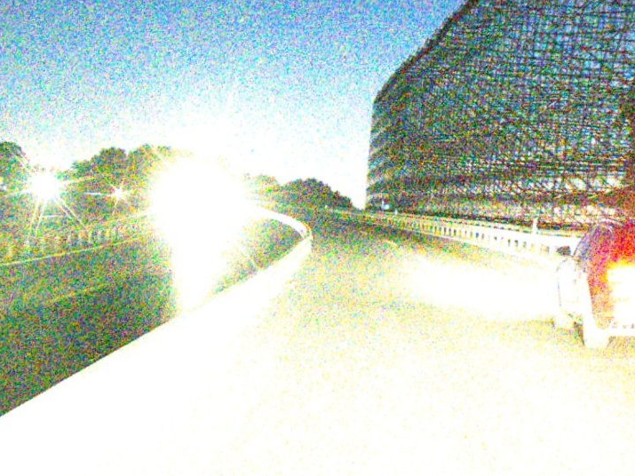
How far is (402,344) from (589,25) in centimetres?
5049

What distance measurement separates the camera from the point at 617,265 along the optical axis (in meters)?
15.1

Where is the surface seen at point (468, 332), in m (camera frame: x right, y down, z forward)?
(1.90, 1.14, 18.00)

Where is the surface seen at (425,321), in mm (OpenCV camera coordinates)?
(1471, 1089, 19442)

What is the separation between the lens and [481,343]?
54.9ft

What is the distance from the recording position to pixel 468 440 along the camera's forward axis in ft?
32.1

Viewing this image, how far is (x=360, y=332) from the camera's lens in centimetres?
1778

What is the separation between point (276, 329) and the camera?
1823cm

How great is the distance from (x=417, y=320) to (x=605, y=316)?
4.96 metres

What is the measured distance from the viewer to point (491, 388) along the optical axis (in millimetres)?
12450

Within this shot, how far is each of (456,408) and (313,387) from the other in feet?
5.47

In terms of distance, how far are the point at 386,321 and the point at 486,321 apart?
63.0 inches

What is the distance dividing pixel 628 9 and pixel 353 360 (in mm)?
42639

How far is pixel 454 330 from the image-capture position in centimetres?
1836

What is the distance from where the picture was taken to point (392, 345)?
1633 centimetres

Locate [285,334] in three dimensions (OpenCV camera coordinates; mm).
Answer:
(-377, 1118, 17522)

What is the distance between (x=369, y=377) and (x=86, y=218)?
1376 inches

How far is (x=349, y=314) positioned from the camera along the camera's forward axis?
68.5 ft
